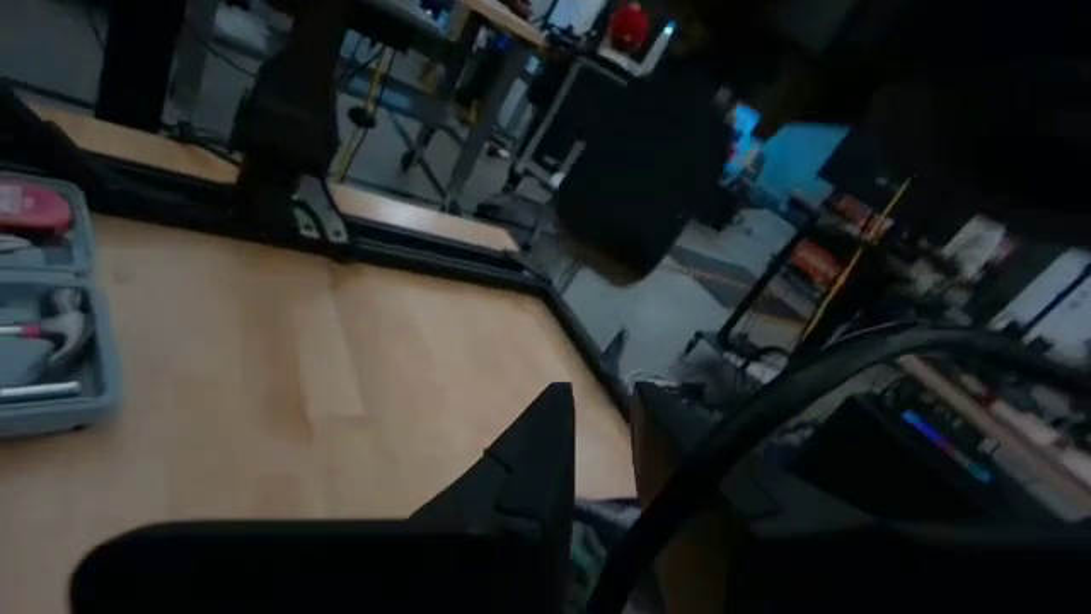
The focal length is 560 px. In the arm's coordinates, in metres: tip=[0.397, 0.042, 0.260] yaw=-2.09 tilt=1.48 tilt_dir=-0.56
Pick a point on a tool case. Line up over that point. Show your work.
Tool case: at (58, 377)
Spot straight below the gripper: below the picture
Error right in the picture ≈ -0.220 m
Error up in the picture ≈ 0.182 m
Picture right, in the arm's axes = (cos(yaw), sin(yaw)) = (cos(-2.09), sin(-2.09)) = (-0.496, -0.868)
Picture up, in the arm's axes = (-sin(yaw), cos(yaw)) = (0.868, -0.496)
Move = error right × picture right + error up × picture up = -0.220 × (-0.496, -0.868) + 0.182 × (0.868, -0.496) = (0.267, 0.101) m
Goal = tip + move = (0.397, 0.042) + (0.267, 0.101) = (0.664, 0.143) m
Length of the move = √(0.267² + 0.101²) = 0.285 m
Lined up before the move (within 0.02 m)? 0.285 ≥ 0.02, so no
